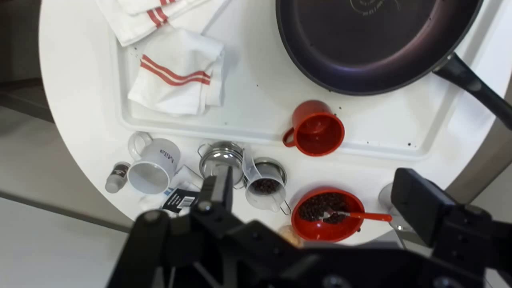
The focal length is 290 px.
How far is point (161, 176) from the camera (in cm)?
60.5
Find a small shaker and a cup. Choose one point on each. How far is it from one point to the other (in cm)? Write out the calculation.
Small shaker: at (116, 180), depth ≈ 61.7 cm
Cup: at (317, 130), depth ≈ 60.3 cm
Gap across the image ≈ 43.2 cm
Depth gap = 61.7 − 60.3 = 1.4 cm
Distance = √(gap across the image² + depth gap²) = √(43.2² + 1.4²) = 43.2 cm
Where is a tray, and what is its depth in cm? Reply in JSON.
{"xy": [393, 121], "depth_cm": 59.4}
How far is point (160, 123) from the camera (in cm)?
60.4
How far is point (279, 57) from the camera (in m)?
0.539
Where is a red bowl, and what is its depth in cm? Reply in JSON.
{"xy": [317, 231], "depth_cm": 71.2}
